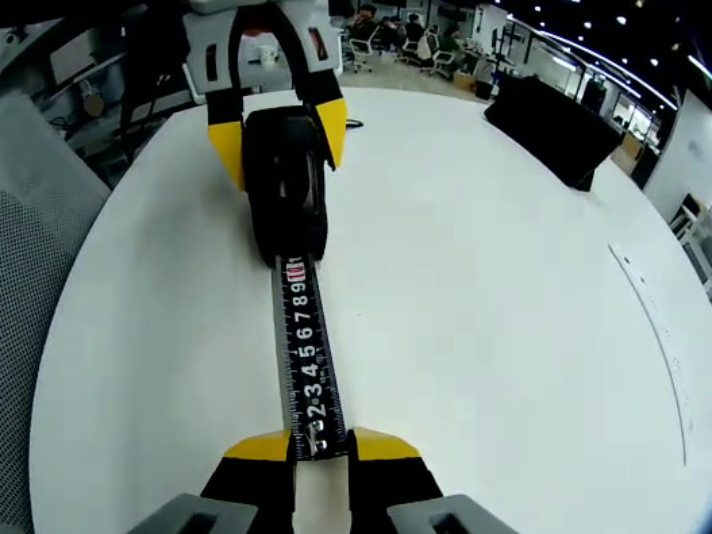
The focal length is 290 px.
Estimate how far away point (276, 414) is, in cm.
13.2
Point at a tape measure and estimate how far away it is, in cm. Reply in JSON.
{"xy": [310, 384], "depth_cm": 13.2}
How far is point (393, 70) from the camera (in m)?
3.31
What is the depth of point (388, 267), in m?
0.18
